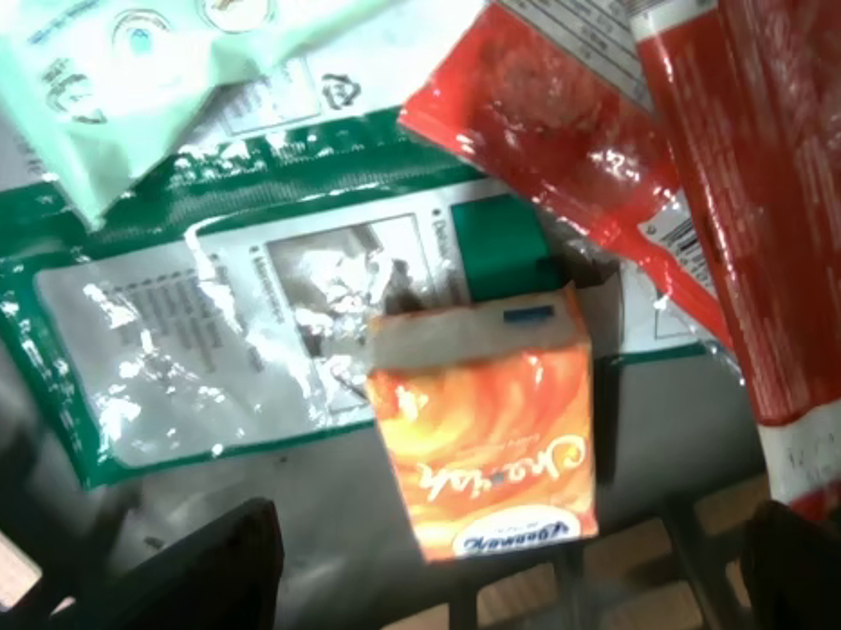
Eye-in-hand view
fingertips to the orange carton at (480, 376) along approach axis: 0.04 m
